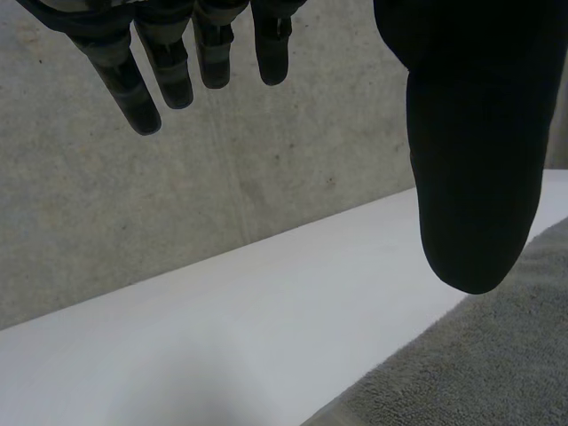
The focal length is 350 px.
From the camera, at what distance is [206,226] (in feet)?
2.150

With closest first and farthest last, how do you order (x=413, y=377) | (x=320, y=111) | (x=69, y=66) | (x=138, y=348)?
1. (x=413, y=377)
2. (x=138, y=348)
3. (x=69, y=66)
4. (x=320, y=111)

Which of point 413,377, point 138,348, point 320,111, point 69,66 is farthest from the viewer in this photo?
point 320,111

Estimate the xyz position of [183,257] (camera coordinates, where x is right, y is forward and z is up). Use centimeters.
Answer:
(-18.7, 64.2, -7.7)

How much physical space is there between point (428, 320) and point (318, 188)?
455mm

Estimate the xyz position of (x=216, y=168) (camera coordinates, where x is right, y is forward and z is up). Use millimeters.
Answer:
(-126, 650, 89)

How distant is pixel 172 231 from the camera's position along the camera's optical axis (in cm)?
62.9

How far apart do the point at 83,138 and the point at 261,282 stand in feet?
1.192

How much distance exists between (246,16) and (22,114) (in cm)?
40.3

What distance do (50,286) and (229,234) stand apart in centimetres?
30.6

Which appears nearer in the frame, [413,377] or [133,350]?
[413,377]

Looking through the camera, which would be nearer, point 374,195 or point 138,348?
point 138,348

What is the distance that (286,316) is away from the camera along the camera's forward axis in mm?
397

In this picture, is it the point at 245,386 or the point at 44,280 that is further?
the point at 44,280

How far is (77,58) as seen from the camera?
1.746 feet

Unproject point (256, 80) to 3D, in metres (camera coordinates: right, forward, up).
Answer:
(-0.055, 0.659, 0.257)

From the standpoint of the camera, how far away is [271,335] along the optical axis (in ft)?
1.205

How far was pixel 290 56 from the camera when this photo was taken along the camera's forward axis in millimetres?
683

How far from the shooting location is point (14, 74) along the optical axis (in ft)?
1.649

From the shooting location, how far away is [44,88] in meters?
0.520

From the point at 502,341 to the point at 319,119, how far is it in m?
0.552

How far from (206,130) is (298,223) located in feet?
0.869

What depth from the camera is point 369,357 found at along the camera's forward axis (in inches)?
11.83
